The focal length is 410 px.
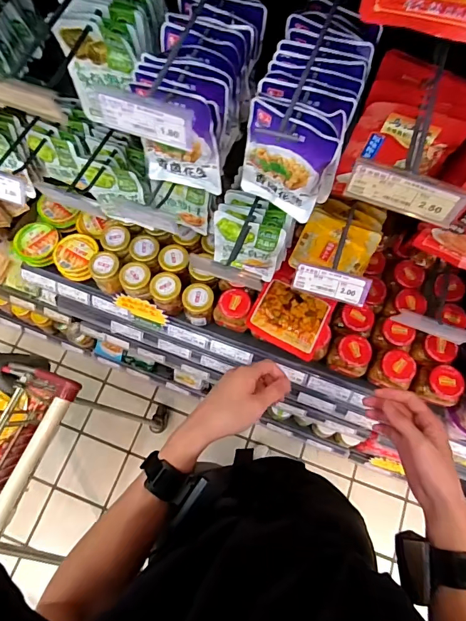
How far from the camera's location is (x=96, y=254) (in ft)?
2.889

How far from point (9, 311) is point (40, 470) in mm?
593

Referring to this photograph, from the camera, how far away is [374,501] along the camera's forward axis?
4.865ft

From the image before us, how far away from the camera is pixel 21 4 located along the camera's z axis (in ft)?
2.032

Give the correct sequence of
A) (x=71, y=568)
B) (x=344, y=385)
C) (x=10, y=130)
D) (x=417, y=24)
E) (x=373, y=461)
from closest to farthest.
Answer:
1. (x=417, y=24)
2. (x=71, y=568)
3. (x=10, y=130)
4. (x=344, y=385)
5. (x=373, y=461)

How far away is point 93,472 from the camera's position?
1.530m

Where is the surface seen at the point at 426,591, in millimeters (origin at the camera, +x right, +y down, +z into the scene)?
(218, 318, 465)

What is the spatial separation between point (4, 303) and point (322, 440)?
1.207 metres

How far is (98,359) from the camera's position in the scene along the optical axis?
5.075 feet

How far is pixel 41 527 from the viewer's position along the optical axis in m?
1.451

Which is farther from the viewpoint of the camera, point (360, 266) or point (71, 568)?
point (360, 266)

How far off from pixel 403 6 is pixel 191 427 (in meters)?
0.436

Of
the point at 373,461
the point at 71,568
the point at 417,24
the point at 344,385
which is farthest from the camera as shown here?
the point at 373,461

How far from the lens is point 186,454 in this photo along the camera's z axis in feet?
1.538

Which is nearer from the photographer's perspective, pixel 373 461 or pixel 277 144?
pixel 277 144

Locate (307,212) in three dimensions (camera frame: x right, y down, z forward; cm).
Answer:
(9.6, -12.6, 52.8)

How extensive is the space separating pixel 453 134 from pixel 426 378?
50.0 centimetres

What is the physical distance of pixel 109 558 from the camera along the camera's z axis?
42.9 centimetres

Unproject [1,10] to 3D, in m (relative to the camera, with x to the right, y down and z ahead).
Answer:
(-0.329, -0.426, 0.585)

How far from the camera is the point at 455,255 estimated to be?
20.77 inches

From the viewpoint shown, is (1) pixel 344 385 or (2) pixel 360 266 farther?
(1) pixel 344 385

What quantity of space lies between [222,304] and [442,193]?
0.525 m

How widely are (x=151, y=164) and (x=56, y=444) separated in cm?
134.2
